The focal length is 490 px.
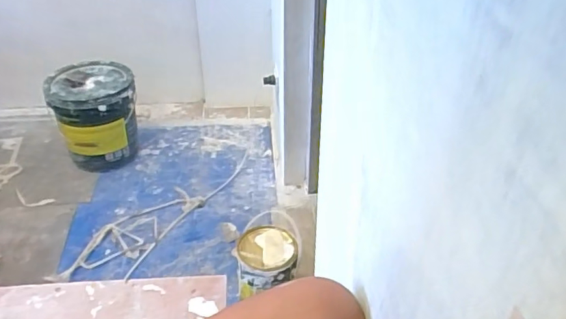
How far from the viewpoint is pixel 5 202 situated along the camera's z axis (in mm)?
1610

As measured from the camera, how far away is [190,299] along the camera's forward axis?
2.206ft

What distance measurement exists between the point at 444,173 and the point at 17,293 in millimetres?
619

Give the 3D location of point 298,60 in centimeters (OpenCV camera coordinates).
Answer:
(5.0, -32.2, 161.3)

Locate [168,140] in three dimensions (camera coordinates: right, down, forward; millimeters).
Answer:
(-441, -74, 1907)

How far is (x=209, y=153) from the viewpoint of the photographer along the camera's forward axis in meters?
1.867

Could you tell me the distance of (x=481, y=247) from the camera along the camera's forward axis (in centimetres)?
25.1

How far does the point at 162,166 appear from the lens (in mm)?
1797

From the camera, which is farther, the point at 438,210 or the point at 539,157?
the point at 438,210

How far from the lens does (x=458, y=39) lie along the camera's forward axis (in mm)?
274

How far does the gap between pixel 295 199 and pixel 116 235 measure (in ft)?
1.939

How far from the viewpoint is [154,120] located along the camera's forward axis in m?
2.015

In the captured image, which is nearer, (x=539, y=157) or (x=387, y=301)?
(x=539, y=157)

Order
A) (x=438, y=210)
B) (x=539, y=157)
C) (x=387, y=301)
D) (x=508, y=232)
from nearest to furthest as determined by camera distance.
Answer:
(x=539, y=157) → (x=508, y=232) → (x=438, y=210) → (x=387, y=301)

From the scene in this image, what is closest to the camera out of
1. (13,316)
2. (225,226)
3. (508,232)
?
(508,232)

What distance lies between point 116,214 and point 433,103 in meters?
1.449

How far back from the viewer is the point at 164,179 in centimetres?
173.5

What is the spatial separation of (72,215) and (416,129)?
148.0 centimetres

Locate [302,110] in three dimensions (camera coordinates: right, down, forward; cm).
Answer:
(6.8, -17.5, 175.5)

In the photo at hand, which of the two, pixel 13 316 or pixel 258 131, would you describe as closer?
pixel 13 316

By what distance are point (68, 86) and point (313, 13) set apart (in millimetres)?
823

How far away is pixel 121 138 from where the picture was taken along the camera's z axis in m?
1.718

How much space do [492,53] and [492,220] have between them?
0.262 feet
